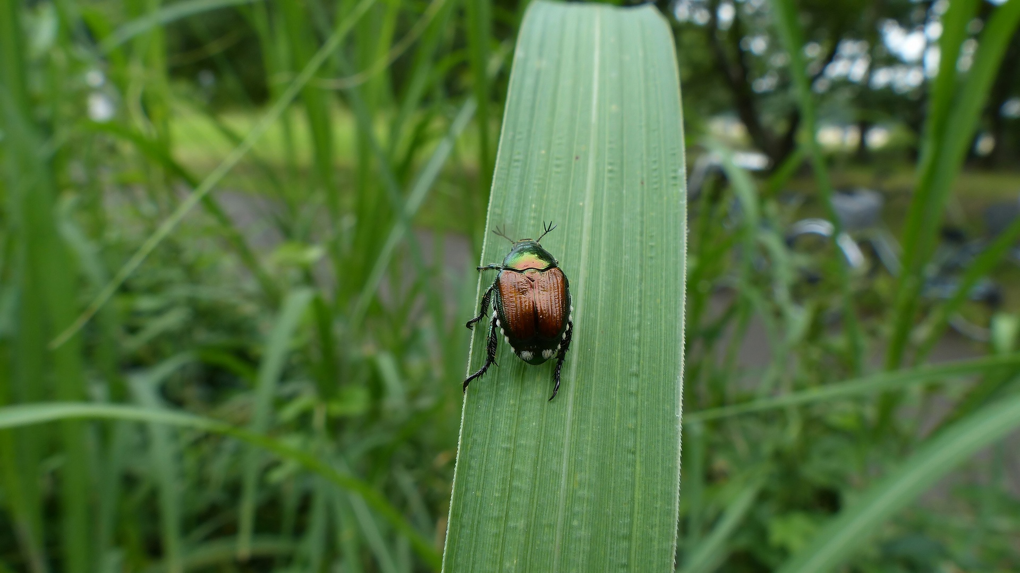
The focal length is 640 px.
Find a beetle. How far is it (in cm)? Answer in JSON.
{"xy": [527, 306], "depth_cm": 5.4}
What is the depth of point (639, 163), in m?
0.048
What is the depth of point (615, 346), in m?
0.043
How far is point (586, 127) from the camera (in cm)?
5.0
